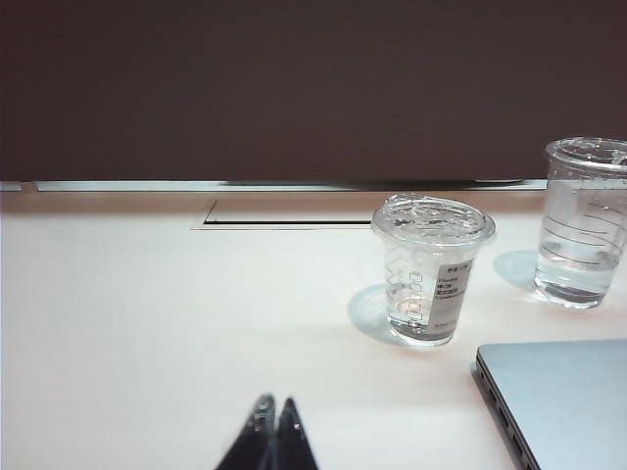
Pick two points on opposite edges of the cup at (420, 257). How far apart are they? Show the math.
Physical span ≈ 12.2 cm
Edges: (391, 329), (444, 199)
Apparent span = √((444 − 391)² + (329 − 199)²) = 140 px
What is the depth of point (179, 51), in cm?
63.8
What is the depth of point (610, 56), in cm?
63.3
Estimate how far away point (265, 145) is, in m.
0.703
